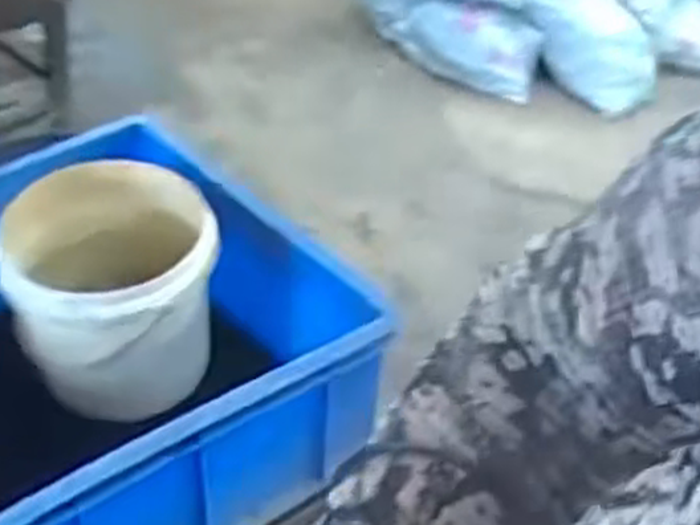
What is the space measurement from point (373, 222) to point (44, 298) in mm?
1458

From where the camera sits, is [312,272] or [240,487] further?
[312,272]

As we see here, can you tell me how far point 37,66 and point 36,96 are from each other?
126 millimetres

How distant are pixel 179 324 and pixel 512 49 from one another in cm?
225.6

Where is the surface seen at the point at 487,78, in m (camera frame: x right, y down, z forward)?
(0.385, -0.515, 2.815)

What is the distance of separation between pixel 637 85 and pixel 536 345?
2457 millimetres

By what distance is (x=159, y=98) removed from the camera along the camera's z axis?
2810 millimetres

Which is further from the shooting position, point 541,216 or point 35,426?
point 541,216

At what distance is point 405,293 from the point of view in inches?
69.68

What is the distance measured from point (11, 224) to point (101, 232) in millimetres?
77

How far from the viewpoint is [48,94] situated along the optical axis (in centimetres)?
237.1

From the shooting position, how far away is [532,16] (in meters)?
2.832

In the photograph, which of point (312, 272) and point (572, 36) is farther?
point (572, 36)

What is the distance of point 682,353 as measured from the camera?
27.5 cm

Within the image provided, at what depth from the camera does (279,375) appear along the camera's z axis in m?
0.654

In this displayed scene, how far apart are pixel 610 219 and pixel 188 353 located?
53.2 cm

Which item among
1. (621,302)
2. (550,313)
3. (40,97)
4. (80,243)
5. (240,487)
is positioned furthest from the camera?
(40,97)

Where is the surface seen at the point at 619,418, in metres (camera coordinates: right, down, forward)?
(0.088, 0.051, 0.328)

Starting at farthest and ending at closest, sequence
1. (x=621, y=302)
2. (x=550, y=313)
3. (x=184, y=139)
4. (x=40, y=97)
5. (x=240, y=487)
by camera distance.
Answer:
(x=184, y=139) → (x=40, y=97) → (x=240, y=487) → (x=550, y=313) → (x=621, y=302)

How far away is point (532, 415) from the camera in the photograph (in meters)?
0.344

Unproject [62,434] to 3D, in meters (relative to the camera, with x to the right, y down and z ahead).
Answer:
(-0.232, 0.139, 0.802)

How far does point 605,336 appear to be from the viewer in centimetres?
30.4

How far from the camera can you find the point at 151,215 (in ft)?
2.639
